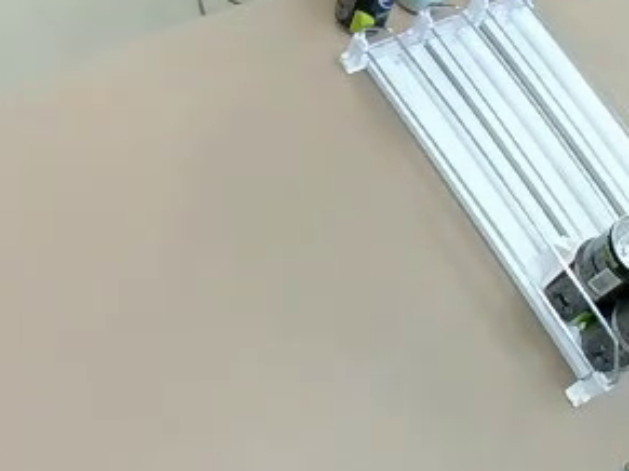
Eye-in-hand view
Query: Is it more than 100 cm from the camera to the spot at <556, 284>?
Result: No.
